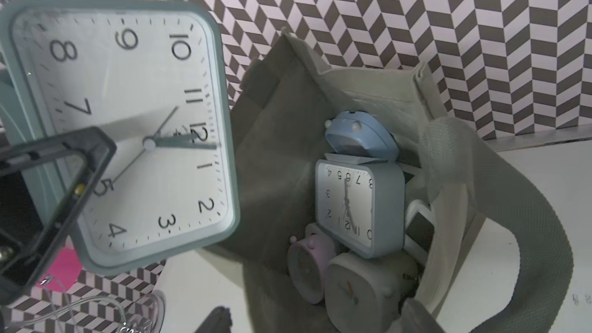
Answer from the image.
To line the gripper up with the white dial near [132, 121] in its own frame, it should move 9.4 centimeters to the left and 2.5 centimeters up.
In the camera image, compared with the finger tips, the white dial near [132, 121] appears higher.
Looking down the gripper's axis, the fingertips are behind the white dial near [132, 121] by 10.1 centimeters.
